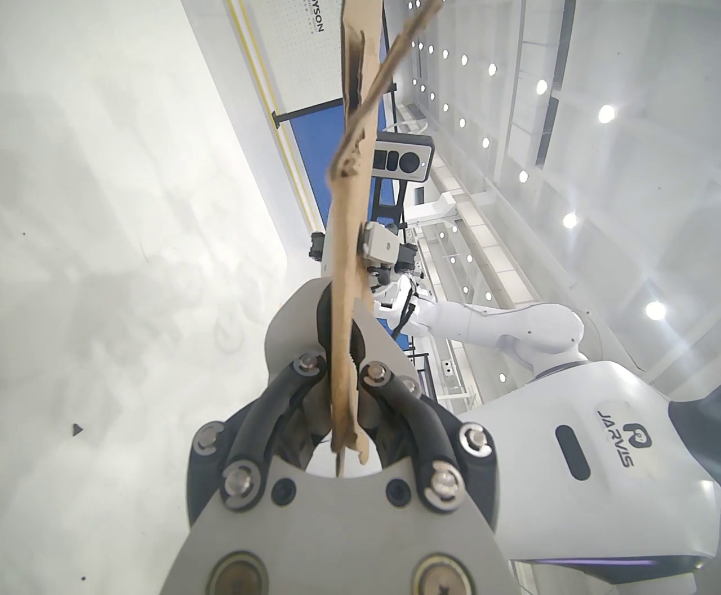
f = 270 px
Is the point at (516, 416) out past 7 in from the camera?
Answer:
yes
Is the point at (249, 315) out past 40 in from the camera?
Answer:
no
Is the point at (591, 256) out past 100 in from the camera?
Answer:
yes
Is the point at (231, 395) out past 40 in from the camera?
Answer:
no
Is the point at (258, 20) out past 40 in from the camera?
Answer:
yes
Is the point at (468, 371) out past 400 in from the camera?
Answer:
no
